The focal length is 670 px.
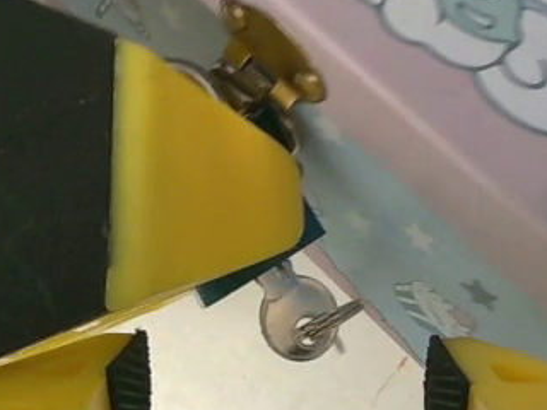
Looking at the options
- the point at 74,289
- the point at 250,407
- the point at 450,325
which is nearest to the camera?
the point at 74,289

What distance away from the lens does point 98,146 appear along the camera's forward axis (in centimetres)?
8.3

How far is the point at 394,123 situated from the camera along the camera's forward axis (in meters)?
0.10

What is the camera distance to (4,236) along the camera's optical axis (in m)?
0.08

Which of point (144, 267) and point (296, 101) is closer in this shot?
point (144, 267)

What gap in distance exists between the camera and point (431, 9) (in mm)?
97

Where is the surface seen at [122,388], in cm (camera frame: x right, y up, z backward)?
(-1.8, -2.2, -8.4)

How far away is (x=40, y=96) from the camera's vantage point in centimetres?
8.2

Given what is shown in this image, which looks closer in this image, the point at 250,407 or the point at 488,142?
the point at 488,142

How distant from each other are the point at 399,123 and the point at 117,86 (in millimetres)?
39

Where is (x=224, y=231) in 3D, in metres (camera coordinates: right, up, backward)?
(-0.007, -0.003, -0.092)

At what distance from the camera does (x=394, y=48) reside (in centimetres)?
9.5

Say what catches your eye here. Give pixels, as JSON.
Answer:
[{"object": "small silver key", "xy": [303, 320]}, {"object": "padlock", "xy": [279, 262]}]

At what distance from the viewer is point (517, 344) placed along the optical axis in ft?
0.39

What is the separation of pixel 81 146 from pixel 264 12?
3.6cm

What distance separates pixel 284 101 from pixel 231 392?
0.413 ft

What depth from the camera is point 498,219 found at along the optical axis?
0.313 feet
